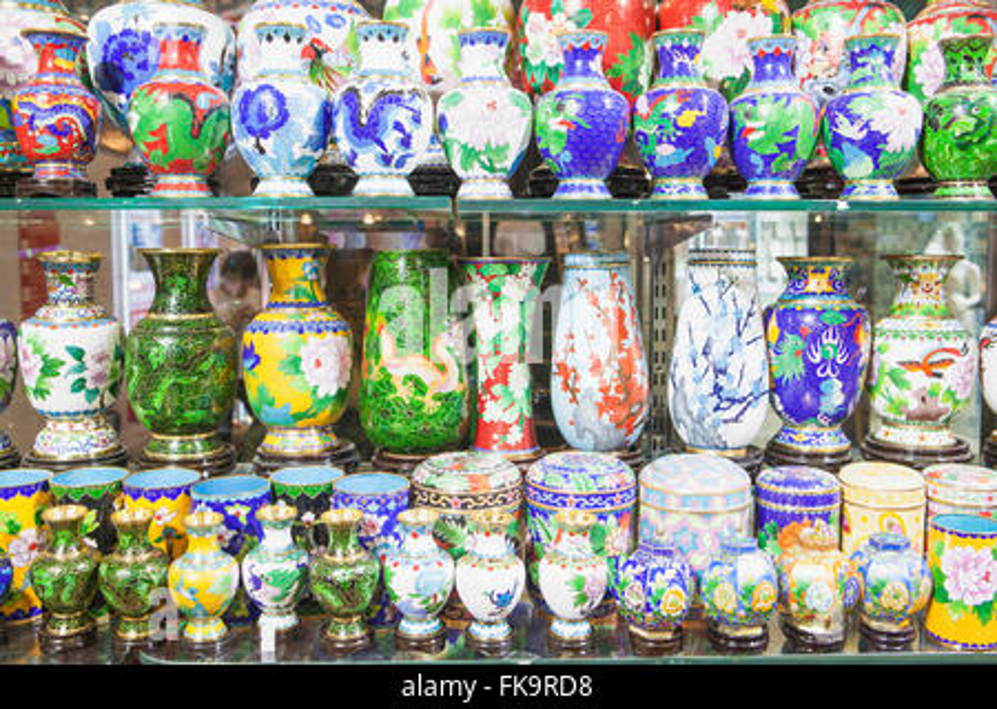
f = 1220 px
### Depth estimate for the blue and white porcelain vase located at <718, 355>, please. Give it in m. Round it. Leave out the unit.
1.12

### If you stretched a string from the blue and white porcelain vase located at <718, 355> straight to the spot at <831, 384>, how long would it be? Give it in m. Round it. Leave out the unit.
0.11

### How far from the camera would you say the cloisonné vase located at <182, 364> is? Give it in m. Round it. Leave out the unit.
1.11

### If you stretched a string from the vase base located at <916, 453> straight to the round lidded box located at <694, 504>, how long would it be? Give it in m. Round it. Leave out the unit.
0.24

### What's the distance from my viewpoint to the round lidded box located at <694, 504>? Give it in m. Round it. Leave out the unit.
1.06

